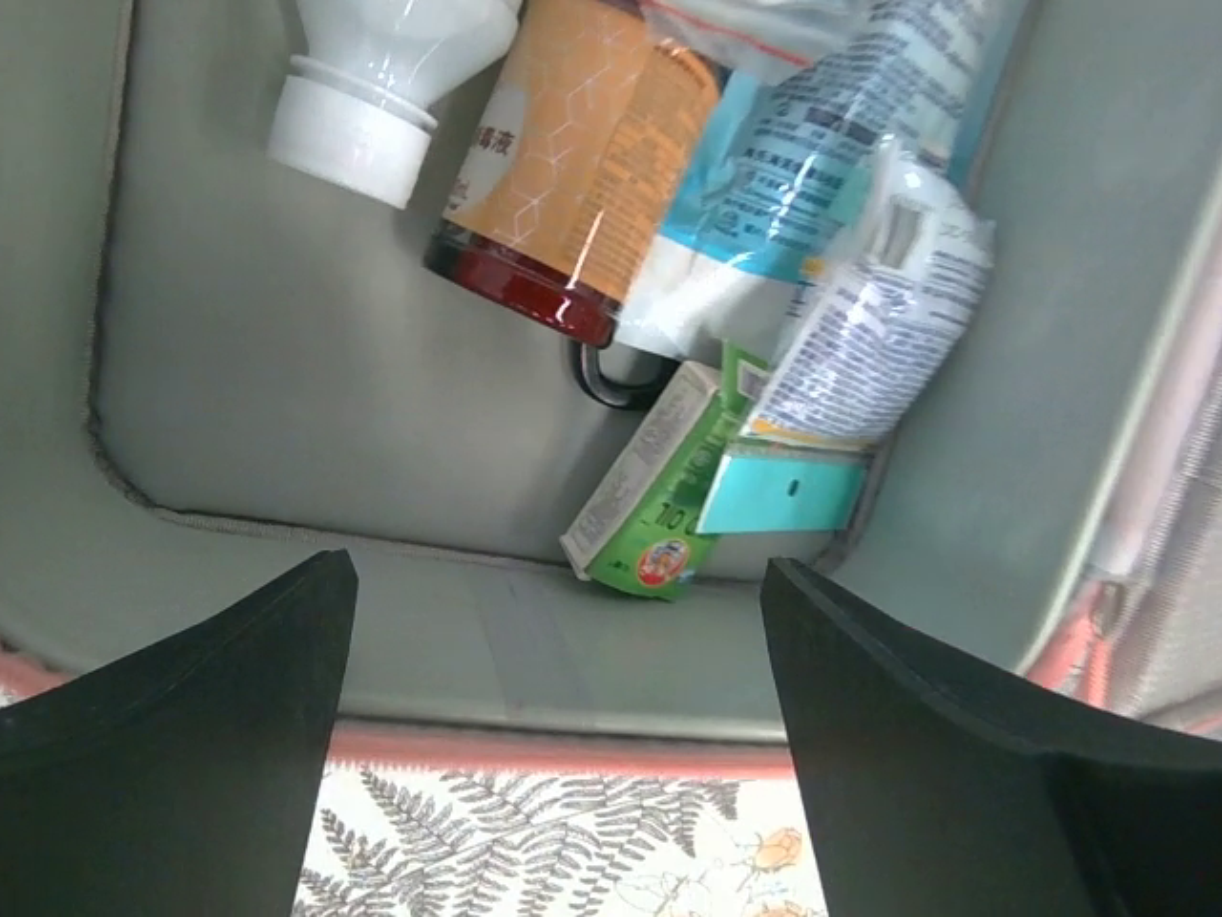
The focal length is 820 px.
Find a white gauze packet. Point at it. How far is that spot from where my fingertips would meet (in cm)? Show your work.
Where the fingertips would meet: pixel (561, 571), depth ≈ 14.9 cm
White gauze packet: pixel (892, 297), depth ≈ 18.8 cm
Ahead = object depth − fingertip depth = 18.8 − 14.9 = 3.9 cm
Right of the fingertips ≈ 7.5 cm
Down from the fingertips ≈ -5.8 cm
Total distance = √(ahead² + right² + down²) = √(3.9² + 7.5² + (-5.8)²) = 10.3 cm
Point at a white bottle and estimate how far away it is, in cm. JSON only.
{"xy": [398, 48], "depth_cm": 14.5}
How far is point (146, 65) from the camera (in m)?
0.176
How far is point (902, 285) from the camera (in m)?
0.188
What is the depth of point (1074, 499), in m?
0.177
